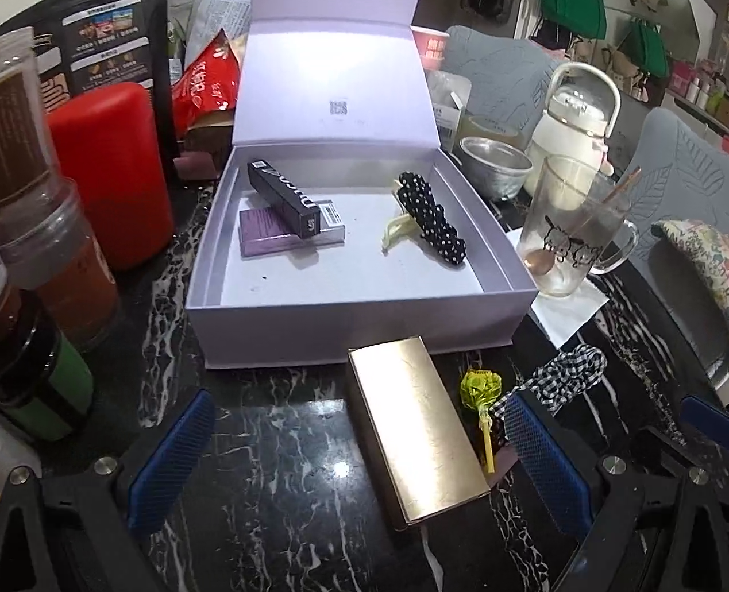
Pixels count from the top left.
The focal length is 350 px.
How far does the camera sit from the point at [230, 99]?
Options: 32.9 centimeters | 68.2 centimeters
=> 32.9 centimeters
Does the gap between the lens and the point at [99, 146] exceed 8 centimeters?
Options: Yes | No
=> Yes
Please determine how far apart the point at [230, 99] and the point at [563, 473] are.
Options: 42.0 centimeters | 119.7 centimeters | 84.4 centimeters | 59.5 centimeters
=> 42.0 centimeters
